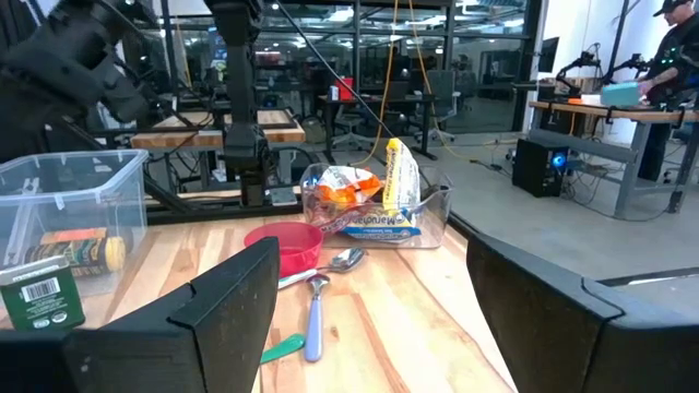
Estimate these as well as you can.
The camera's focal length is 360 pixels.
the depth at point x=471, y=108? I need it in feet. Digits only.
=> 16.2
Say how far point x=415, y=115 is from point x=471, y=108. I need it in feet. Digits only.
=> 3.1
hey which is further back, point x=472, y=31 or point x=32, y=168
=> point x=472, y=31
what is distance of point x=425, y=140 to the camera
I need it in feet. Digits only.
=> 14.7
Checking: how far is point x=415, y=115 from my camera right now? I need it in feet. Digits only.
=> 15.0
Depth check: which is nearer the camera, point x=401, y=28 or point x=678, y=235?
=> point x=678, y=235
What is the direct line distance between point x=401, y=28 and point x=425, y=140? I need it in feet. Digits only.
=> 4.6
